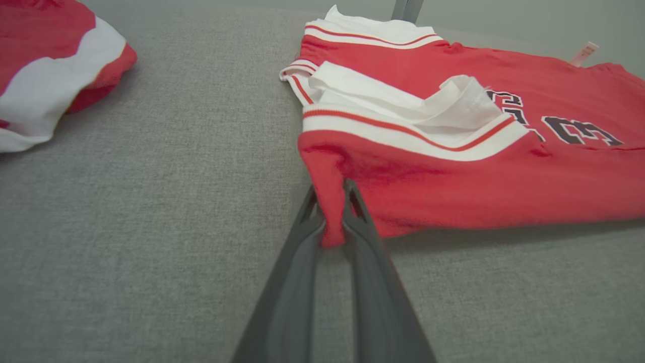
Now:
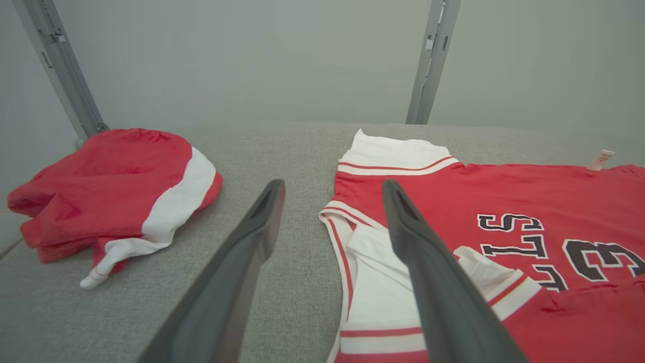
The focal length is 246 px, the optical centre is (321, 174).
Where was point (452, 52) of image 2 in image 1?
out of view
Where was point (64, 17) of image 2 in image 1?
out of view
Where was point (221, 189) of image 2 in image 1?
[135, 69]
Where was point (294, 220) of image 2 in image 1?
[243, 111]
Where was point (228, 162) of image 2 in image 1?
[150, 40]
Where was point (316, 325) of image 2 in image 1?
[269, 241]
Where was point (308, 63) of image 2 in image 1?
out of view
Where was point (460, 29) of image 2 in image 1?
out of view
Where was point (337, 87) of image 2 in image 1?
out of view
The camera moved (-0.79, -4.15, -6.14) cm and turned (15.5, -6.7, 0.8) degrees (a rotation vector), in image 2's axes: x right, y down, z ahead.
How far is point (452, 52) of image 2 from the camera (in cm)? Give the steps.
Same point in image 1: out of view, so can't triangulate
Depth by eye ~ 67.7 cm
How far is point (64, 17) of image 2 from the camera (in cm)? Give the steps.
Same point in image 1: out of view, so can't triangulate
Depth by eye ~ 59.0 cm
